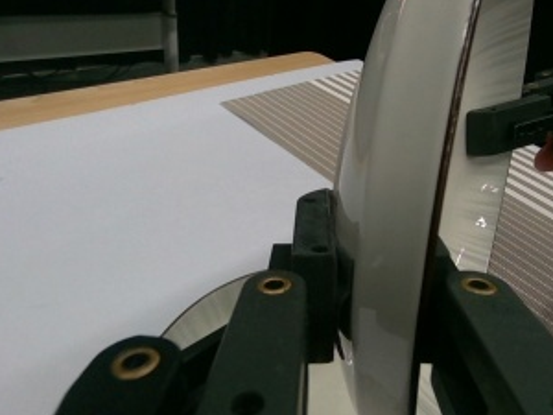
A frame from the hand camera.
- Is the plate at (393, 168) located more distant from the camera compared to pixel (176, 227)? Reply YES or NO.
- NO
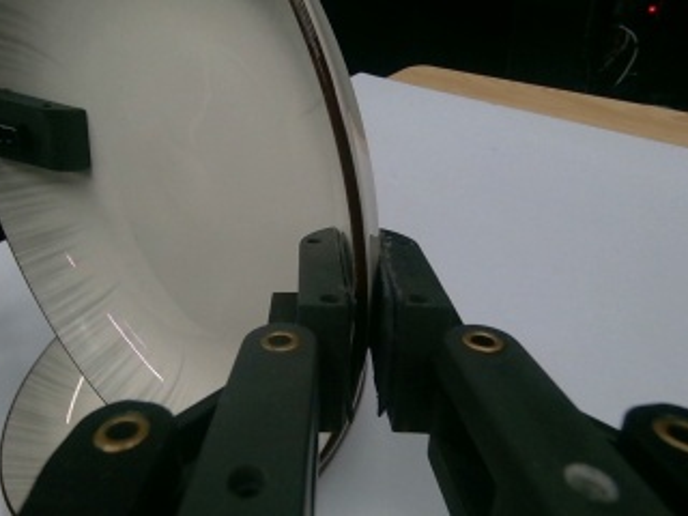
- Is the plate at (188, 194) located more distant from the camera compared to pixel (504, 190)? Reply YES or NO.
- NO
